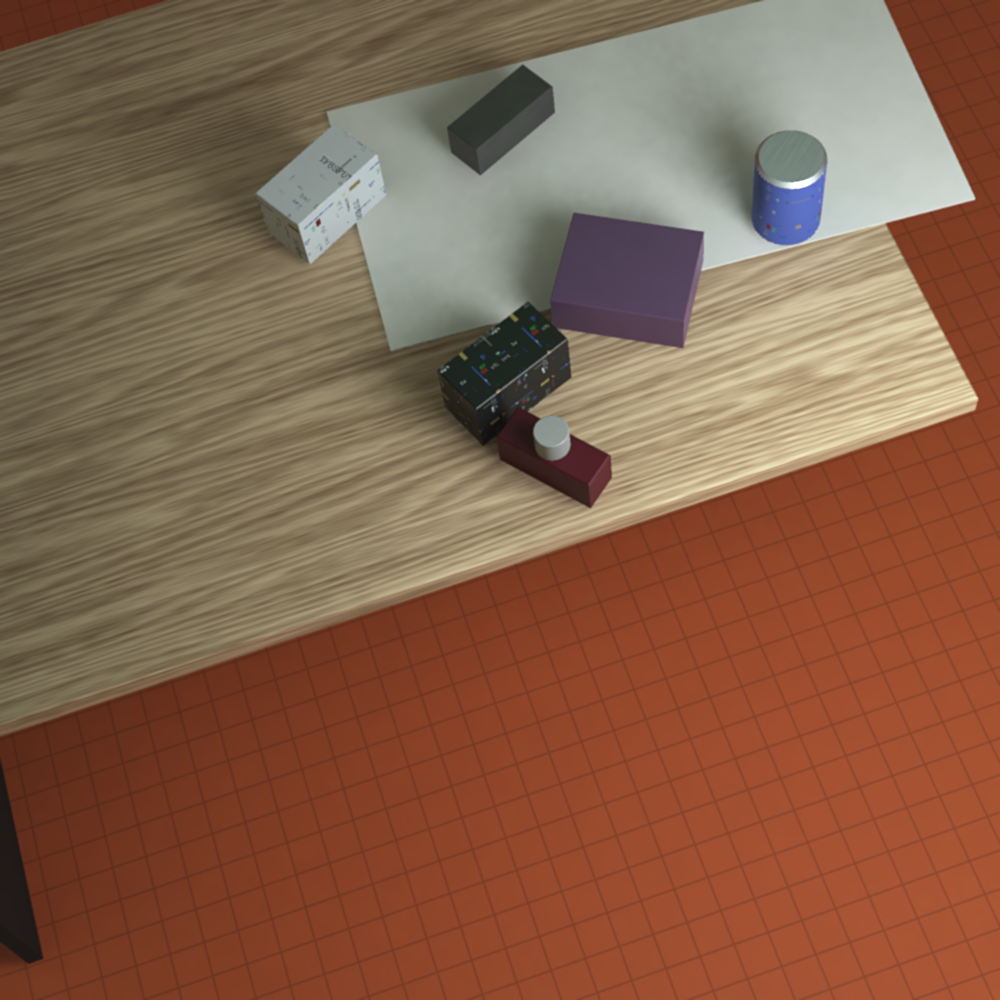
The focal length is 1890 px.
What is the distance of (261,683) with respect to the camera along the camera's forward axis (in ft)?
8.500

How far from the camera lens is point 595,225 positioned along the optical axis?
6.539 feet

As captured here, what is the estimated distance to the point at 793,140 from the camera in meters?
1.953

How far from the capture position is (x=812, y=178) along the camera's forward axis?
1.931 m

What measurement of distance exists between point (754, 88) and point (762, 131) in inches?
2.39

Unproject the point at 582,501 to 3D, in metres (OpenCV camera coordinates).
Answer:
(0.083, 0.002, 1.901)

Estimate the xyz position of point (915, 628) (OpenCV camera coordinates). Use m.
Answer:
(0.560, 0.173, 2.549)

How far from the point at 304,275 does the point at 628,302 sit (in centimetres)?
36.7

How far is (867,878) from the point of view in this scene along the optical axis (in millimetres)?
2401

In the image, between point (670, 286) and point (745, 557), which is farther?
point (745, 557)

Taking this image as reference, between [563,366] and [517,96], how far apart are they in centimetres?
34.3

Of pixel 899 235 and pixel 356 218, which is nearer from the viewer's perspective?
pixel 356 218

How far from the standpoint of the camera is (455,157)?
2.116 m

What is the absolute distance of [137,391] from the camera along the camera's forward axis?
6.604ft

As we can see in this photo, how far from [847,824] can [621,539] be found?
1.649ft

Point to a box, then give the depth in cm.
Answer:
[505, 372], 189.6 cm

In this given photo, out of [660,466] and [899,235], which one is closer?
[660,466]

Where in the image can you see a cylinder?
(551, 437)

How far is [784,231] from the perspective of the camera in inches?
78.70
